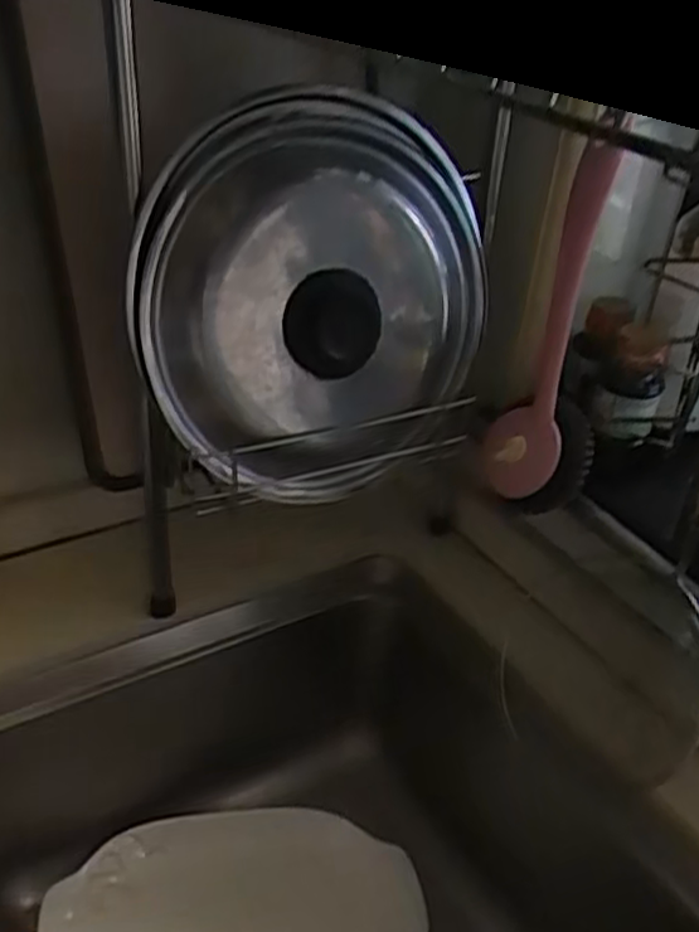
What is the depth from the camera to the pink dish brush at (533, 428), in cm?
58.4
